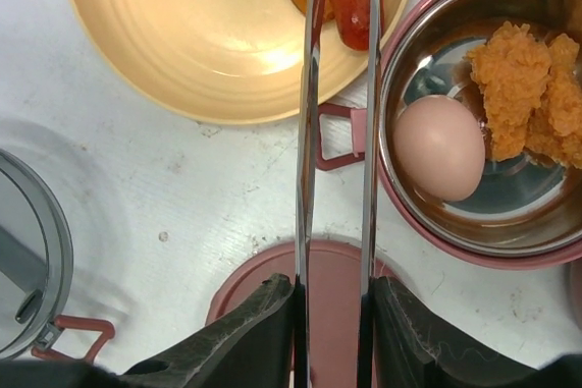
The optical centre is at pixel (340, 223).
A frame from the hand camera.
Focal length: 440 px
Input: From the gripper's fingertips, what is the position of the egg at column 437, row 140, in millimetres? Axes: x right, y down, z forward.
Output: (54, -62, 81)
